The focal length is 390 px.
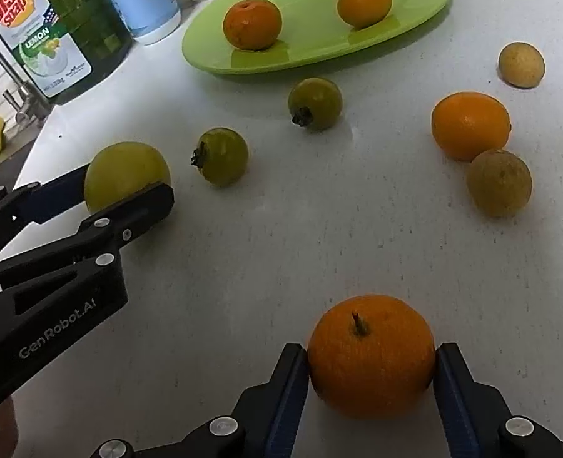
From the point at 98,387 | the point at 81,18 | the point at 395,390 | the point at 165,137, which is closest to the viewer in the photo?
the point at 395,390

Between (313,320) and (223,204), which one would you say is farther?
(223,204)

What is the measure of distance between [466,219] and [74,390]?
0.699 feet

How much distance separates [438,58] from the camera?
20.8 cm

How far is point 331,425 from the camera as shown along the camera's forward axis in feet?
0.408

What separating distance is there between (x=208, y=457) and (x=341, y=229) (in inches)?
4.57

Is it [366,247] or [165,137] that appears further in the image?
[165,137]

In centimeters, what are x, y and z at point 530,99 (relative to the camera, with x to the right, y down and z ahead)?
(13.0, -7.4, 16.9)

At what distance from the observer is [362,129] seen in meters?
0.194

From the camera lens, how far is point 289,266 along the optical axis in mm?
165

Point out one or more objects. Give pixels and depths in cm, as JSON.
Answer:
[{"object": "stemmed orange", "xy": [371, 351], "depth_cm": 9.8}]

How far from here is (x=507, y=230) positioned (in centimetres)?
13.8

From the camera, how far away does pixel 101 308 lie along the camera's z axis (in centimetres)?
12.1

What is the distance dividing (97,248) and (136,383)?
6.7 centimetres

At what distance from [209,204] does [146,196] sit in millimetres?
39

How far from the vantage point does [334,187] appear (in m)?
0.179

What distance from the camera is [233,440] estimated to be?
0.073m

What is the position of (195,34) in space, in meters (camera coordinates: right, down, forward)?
(-0.081, -0.163, 0.294)
